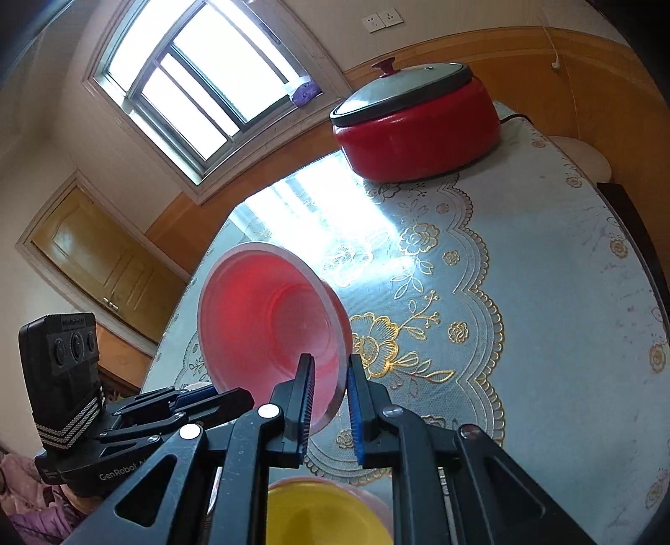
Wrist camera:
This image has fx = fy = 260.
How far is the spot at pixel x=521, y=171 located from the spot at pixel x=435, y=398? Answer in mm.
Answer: The direct distance between the spot at pixel x=521, y=171 and the spot at pixel x=435, y=398 works out to 347 mm.
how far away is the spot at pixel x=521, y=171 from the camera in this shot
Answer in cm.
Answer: The estimated depth of the spot at pixel x=521, y=171 from the camera is 27.6 cm.
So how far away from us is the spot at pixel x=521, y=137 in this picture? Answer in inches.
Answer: The range from the camera to the spot at pixel x=521, y=137 is 12.3 in.
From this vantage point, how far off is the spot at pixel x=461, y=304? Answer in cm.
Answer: The spot at pixel x=461, y=304 lies at roughly 23.6 cm from the camera.
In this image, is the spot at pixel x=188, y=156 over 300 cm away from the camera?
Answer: Nope.
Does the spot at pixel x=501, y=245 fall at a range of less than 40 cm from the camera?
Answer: Yep.
